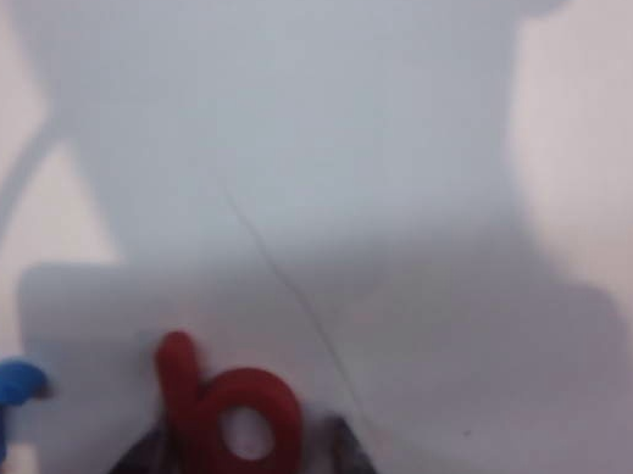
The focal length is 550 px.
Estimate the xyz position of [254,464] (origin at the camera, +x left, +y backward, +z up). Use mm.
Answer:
(11, -100, -40)

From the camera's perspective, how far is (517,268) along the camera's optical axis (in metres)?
0.090

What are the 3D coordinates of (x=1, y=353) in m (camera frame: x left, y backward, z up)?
(0.056, -0.099, -0.021)

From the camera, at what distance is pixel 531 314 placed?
0.092 m

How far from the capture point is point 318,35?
81 millimetres

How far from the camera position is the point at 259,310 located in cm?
9.4

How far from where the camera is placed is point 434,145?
8.5 centimetres

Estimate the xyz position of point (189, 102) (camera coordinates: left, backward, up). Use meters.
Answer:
(0.020, -0.085, 0.021)

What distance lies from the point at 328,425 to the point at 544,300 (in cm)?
4.3

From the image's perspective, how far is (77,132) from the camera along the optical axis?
0.087 metres

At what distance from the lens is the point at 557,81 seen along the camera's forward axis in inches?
3.19

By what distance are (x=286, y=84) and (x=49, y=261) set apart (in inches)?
1.98

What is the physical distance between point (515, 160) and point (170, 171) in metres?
0.054

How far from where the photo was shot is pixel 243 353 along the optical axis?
9.7cm

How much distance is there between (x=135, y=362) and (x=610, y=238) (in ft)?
0.267

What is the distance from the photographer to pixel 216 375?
3.82 inches

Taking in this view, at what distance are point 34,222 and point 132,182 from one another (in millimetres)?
19
